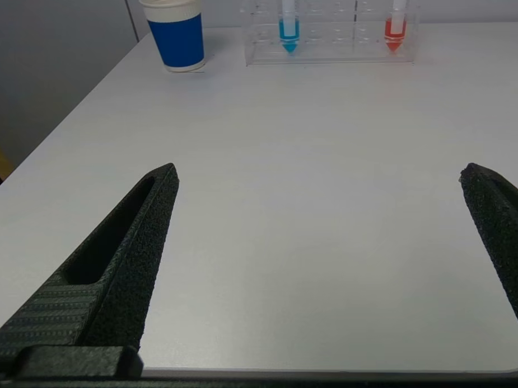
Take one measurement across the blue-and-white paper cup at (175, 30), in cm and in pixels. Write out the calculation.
Actual size: about 6.4 cm
Edges: (152, 32), (201, 29)
Size in pixels = sqrt((201 - 152)^2 + (32 - 29)^2) = 49 px
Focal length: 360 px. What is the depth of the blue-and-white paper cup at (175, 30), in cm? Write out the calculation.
Depth = focal length * actual size / size in pixels = 360 * 6.4 / 49 = 47.0 cm
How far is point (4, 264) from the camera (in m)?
0.262
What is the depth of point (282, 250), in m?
0.264
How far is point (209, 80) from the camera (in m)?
0.488
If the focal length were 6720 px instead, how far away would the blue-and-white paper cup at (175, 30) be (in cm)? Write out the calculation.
Depth = focal length * actual size / size in pixels = 6720 * 6.4 / 49 = 877.7 cm
